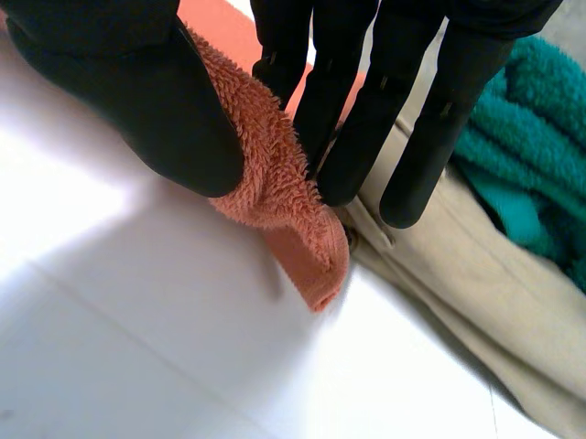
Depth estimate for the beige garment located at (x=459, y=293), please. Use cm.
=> Roughly 16.4cm.
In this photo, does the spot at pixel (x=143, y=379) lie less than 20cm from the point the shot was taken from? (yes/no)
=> Yes.
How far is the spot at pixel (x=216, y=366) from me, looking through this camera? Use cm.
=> Roughly 11.9cm.
